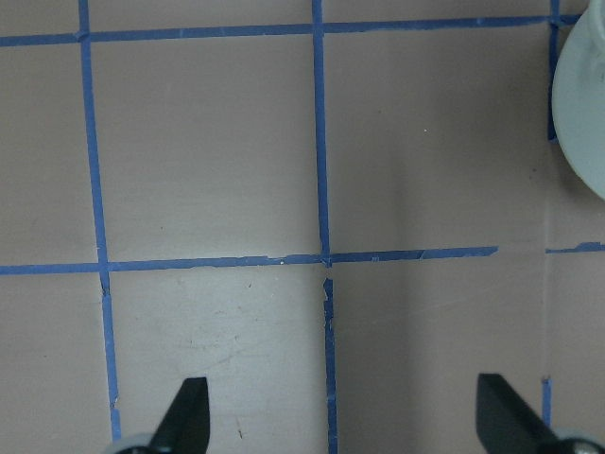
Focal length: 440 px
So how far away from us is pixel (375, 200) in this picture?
Approx. 18.3 in

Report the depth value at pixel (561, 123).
Approx. 17.0 in

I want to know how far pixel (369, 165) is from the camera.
Approx. 18.2 in

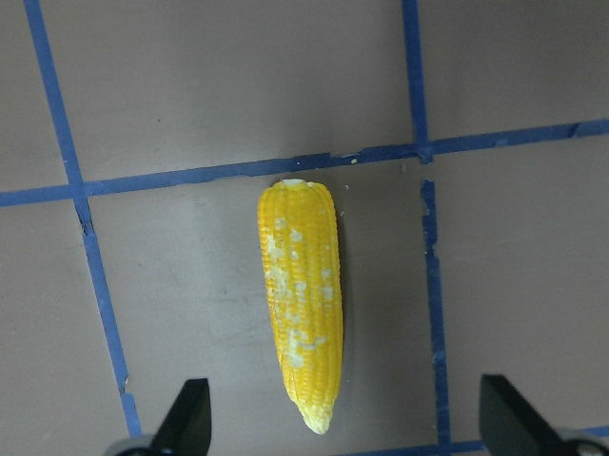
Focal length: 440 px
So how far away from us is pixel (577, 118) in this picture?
Approx. 11.6 in

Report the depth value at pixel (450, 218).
Approx. 12.2 in

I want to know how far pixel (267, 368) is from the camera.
Approx. 13.3 in

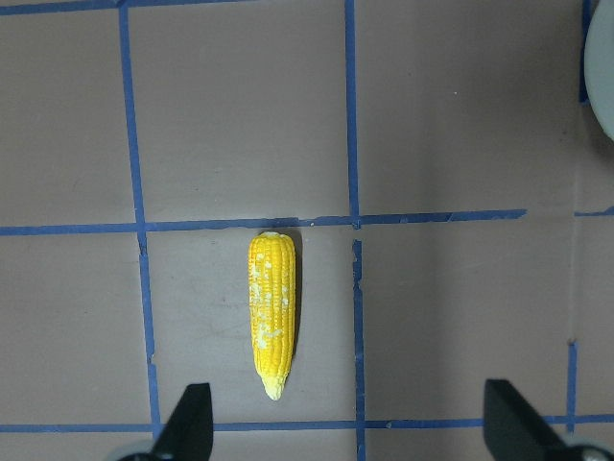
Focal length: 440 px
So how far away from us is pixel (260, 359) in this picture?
Approx. 18.4 in

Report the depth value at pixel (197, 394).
Approx. 5.3 in

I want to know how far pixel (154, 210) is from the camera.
Approx. 19.4 in

